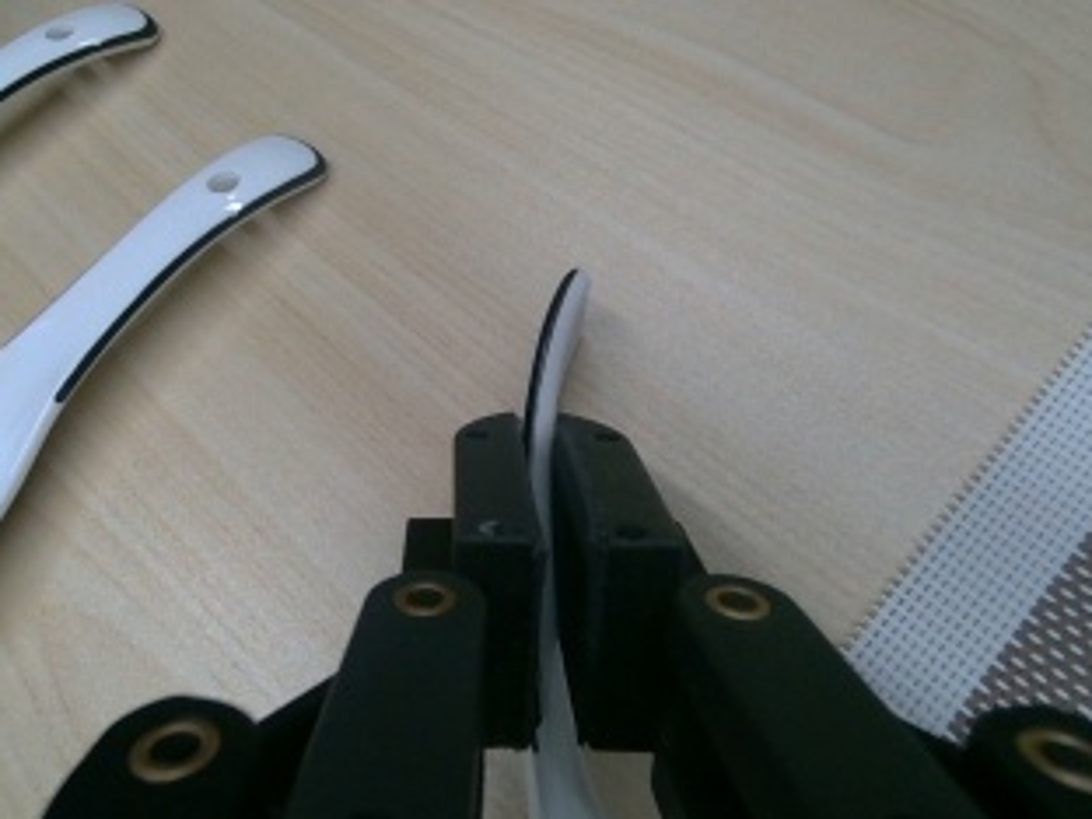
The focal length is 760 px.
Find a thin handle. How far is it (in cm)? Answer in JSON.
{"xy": [271, 166], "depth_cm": 14.8}
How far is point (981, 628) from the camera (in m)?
0.102
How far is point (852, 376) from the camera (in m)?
0.119
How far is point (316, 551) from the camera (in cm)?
12.4
